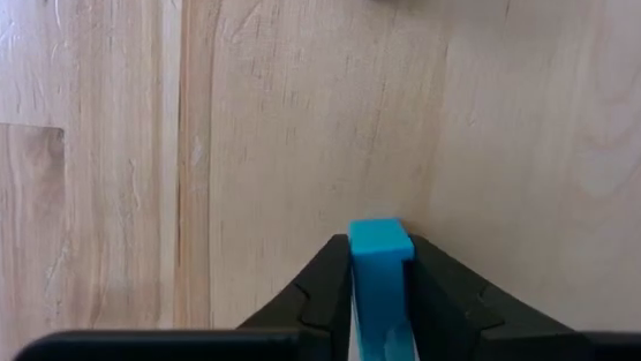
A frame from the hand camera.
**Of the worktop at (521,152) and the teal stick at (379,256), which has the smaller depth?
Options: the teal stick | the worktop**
the teal stick

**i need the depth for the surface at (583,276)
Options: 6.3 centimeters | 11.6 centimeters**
11.6 centimeters

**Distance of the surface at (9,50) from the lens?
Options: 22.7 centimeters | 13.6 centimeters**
13.6 centimeters

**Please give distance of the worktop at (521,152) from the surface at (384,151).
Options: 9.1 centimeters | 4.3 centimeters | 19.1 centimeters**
4.3 centimeters

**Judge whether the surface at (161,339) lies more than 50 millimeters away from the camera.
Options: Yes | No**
No

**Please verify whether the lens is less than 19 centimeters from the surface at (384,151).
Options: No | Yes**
Yes

